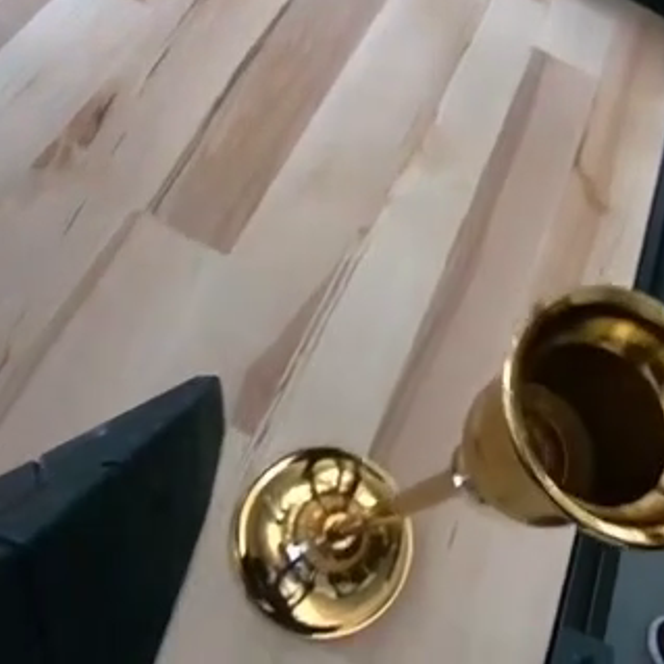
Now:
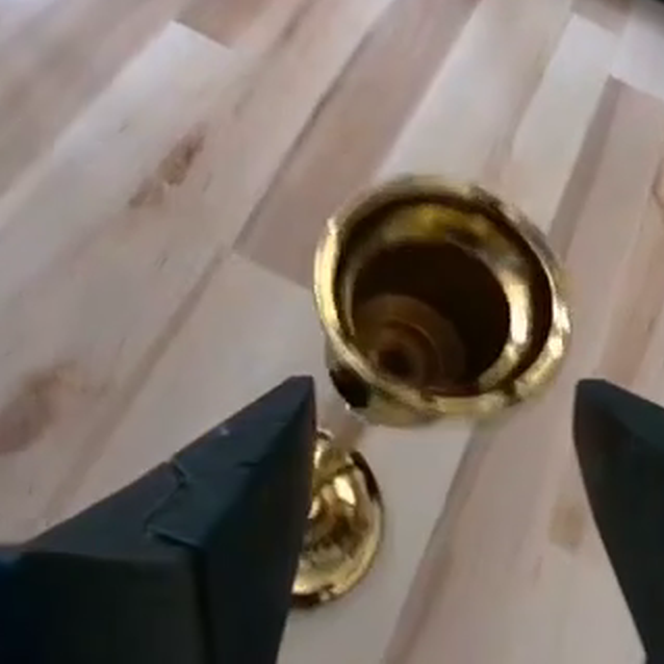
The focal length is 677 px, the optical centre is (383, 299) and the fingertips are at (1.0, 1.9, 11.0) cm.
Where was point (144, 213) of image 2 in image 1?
[50, 175]
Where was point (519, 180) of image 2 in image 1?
[444, 148]
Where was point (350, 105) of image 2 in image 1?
[273, 66]
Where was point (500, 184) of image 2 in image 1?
[424, 152]
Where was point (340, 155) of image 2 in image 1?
[262, 117]
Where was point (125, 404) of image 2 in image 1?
[27, 376]
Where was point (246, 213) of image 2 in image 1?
[161, 176]
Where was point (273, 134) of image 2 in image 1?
[191, 94]
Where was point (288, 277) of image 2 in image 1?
[204, 243]
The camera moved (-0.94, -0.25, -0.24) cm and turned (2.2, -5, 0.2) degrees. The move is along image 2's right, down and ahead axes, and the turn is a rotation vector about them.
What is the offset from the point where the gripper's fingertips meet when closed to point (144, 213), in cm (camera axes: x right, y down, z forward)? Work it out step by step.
In image 1: (50, 175)
Lens distortion: small, but the point shifts too little to triangulate reliably
Depth by eye ≈ 29.7 cm
Right of the camera = (x - centre x) * depth / focal length = (144 - 383) * 29.7 / 677 = -10.5 cm
Down from the camera = (y - centre y) * depth / focal length = (213 - 299) * 29.7 / 677 = -3.8 cm
Offset = (right, down, depth) - fingertips = (-10.5, -3.8, 29.7) - (1.0, 1.9, 11.0) = (-11.5, -5.7, 18.7) cm
Between the fingers? no
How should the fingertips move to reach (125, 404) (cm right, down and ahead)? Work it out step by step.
In image 1: (27, 376)
Lens distortion: small, but the point shifts too little to triangulate reliably
Depth by eye ≈ 25.9 cm
Right of the camera = (x - centre x) * depth / focal length = (125 - 383) * 25.9 / 677 = -9.9 cm
Down from the camera = (y - centre y) * depth / focal length = (404 - 299) * 25.9 / 677 = 4.0 cm
Offset = (right, down, depth) - fingertips = (-9.9, 4.0, 25.9) - (1.0, 1.9, 11.0) = (-10.9, 2.1, 14.9) cm
Between the fingers? no
